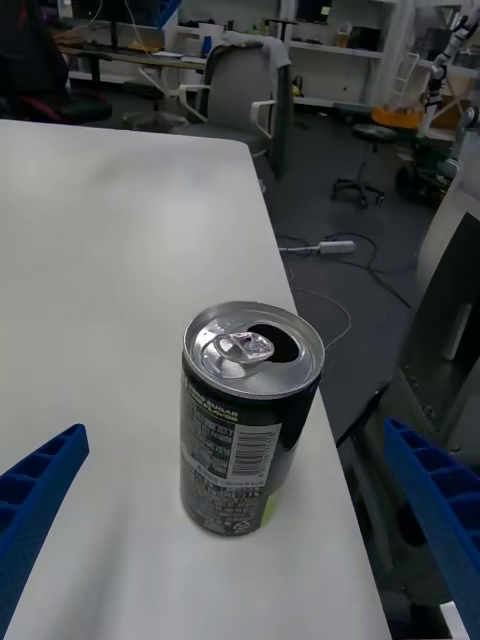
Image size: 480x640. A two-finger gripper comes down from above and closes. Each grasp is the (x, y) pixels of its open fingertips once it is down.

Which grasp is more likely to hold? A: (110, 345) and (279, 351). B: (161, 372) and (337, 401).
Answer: B

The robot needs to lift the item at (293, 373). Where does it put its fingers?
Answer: [[158, 380], [337, 410]]

